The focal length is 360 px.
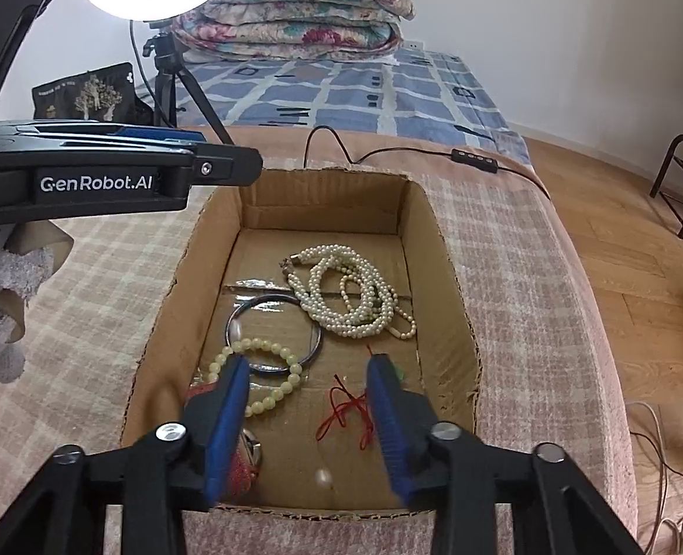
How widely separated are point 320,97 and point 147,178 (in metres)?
0.704

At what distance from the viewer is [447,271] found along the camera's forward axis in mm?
230

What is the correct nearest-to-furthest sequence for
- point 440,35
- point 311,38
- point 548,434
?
1. point 548,434
2. point 311,38
3. point 440,35

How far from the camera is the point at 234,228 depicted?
1.050 feet

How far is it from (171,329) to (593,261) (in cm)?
107.0

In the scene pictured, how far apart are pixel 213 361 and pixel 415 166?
347 mm

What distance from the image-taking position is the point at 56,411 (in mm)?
191

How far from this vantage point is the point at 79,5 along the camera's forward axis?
508 millimetres

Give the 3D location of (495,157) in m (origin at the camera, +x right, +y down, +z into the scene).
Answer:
(0.242, -0.183, 0.502)

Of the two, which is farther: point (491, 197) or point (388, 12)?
point (388, 12)

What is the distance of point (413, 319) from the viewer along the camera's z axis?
0.270 metres

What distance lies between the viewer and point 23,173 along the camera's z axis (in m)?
0.060

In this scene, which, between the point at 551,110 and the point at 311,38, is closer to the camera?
the point at 311,38

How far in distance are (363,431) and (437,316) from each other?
0.089 metres

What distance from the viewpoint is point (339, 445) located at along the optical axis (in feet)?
0.652

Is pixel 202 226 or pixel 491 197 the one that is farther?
pixel 491 197

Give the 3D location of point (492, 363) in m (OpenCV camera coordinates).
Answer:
(0.113, 0.064, 0.247)

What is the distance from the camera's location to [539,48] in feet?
3.767

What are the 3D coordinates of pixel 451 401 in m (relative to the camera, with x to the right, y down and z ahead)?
(0.065, 0.072, 0.196)

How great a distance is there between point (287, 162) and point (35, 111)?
46.2 cm

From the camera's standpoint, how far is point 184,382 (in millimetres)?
210

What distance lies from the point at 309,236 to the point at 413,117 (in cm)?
42.9

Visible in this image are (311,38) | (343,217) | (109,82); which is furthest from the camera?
(311,38)
